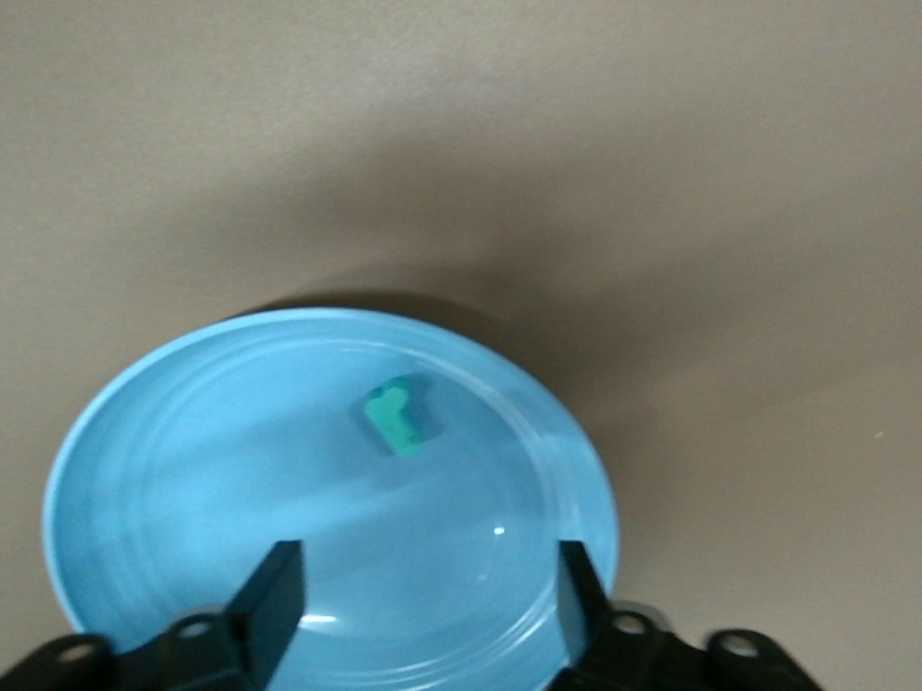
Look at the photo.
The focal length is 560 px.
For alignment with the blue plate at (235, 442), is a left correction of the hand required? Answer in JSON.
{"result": true}
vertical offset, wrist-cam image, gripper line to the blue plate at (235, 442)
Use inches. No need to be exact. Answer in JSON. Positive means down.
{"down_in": -1}
